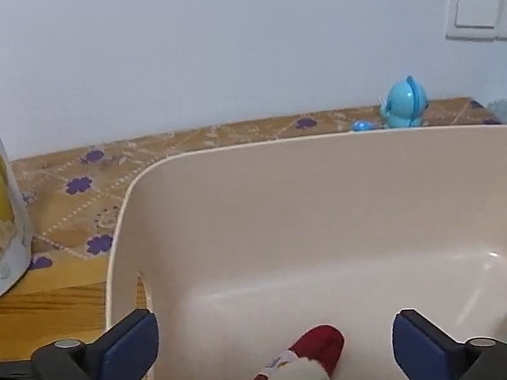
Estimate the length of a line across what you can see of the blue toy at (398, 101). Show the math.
Real span ≈ 5.2 cm
Edge pixels: (382, 102), (428, 101)
Span in the image = √((428 - 382)² + (102 - 101)²) = 46 px
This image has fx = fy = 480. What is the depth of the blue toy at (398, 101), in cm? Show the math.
Distance from the camera = focal length × real span / span in the image = 480 × 5.2 / 46 = 54.3 cm
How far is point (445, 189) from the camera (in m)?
0.34
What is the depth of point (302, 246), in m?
0.34
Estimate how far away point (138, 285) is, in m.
0.27
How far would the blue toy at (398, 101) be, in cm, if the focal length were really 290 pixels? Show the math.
Distance from the camera = focal length × real span / span in the image = 290 × 5.2 / 46 = 32.8 cm
